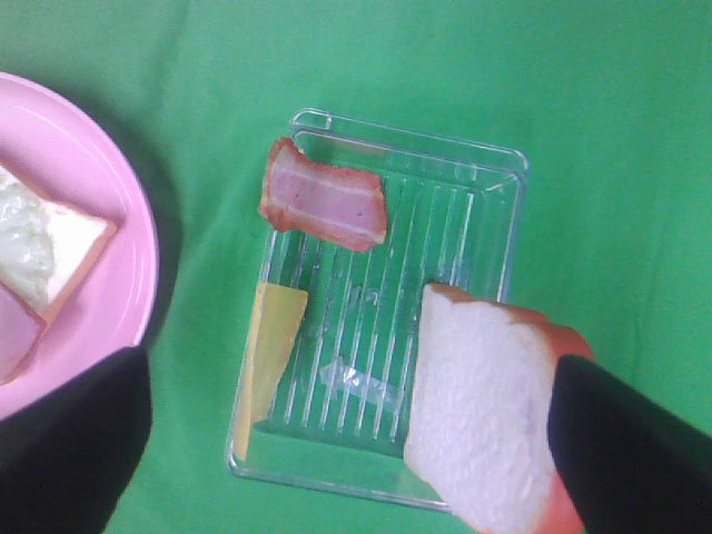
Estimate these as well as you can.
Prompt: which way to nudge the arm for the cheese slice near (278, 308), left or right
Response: In the photo, the cheese slice near (278, 308) is found to the left of the gripper.

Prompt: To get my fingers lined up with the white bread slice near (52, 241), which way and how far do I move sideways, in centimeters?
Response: Measured sideways from the fingers, the position of the white bread slice near (52, 241) is 16.6 centimeters to the left.

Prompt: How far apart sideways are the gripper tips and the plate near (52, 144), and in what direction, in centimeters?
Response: I need to move sideways to line up with the plate near (52, 144), and the move is 17.3 centimeters to the left.

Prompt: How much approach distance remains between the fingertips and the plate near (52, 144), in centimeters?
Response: Only counting the approach direction, the plate near (52, 144) is forward of the fingertip plane by 23.2 centimeters.

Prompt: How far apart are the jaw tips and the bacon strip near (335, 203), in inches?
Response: The Euclidean distance from the gripper fingertips to the bacon strip near (335, 203) is 9.0 inches.

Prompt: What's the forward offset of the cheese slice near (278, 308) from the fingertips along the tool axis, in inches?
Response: Along the tool axis, the cheese slice near (278, 308) sits beyond the tool tip by 7.4 inches.

